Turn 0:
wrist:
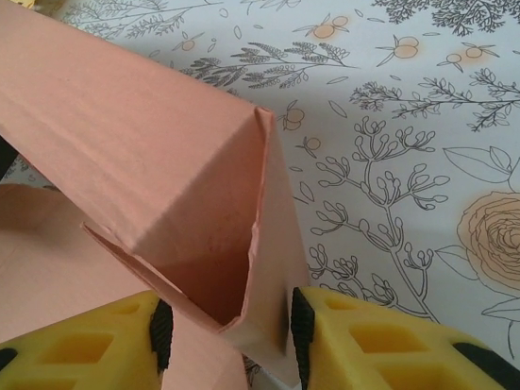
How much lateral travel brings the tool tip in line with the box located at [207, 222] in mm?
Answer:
6 mm to the left
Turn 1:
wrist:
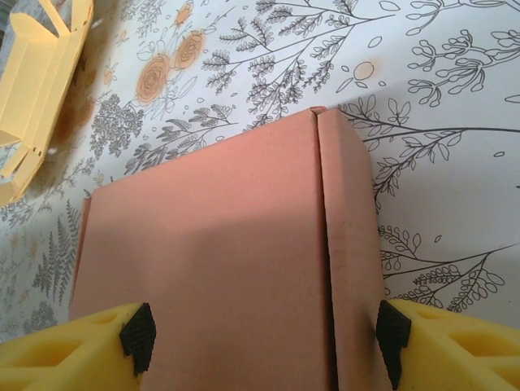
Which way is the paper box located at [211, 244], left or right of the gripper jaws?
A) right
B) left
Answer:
B
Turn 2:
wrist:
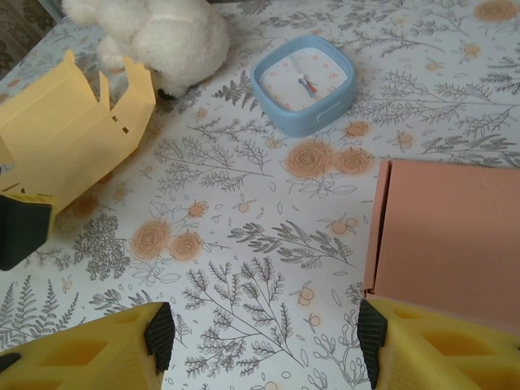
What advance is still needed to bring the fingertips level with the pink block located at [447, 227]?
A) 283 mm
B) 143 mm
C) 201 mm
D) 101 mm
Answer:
D
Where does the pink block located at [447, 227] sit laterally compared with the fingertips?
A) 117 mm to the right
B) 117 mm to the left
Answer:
A
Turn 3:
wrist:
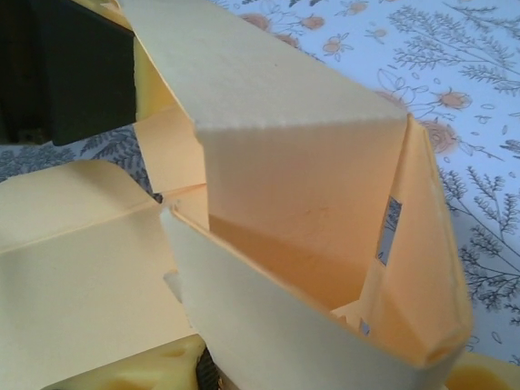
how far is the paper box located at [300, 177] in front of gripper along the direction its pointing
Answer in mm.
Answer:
6 mm
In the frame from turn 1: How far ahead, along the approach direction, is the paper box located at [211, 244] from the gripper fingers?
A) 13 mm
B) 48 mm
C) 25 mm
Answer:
C
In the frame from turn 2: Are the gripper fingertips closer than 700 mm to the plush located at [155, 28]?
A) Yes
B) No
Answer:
A
